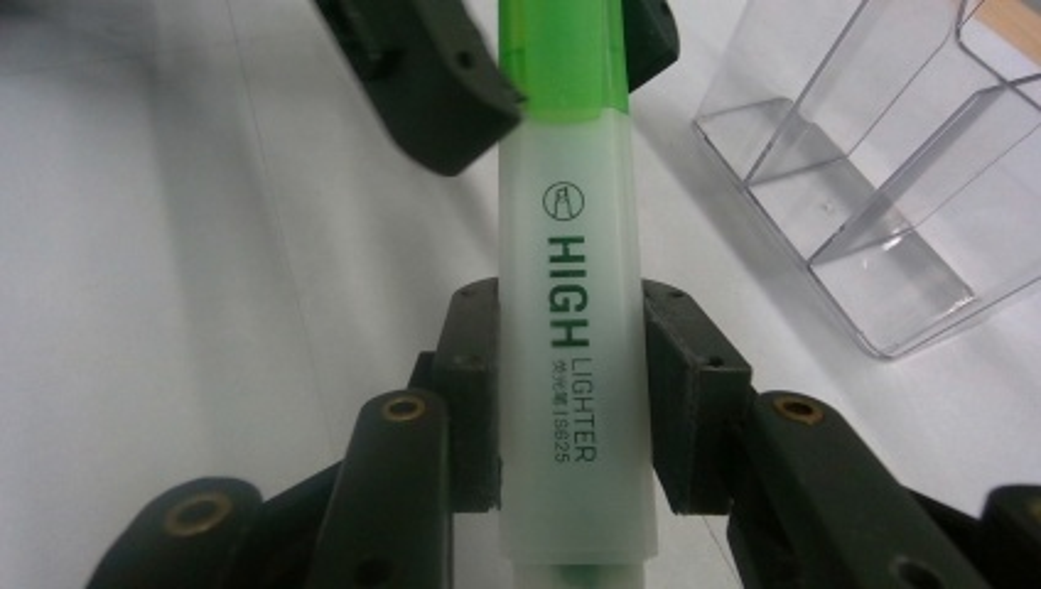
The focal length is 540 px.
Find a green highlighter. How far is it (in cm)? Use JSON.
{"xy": [575, 523], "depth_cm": 7.0}
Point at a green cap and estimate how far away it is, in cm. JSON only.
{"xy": [561, 40], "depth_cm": 8.2}
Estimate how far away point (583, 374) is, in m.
0.07
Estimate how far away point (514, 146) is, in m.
0.08
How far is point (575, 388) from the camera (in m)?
0.07
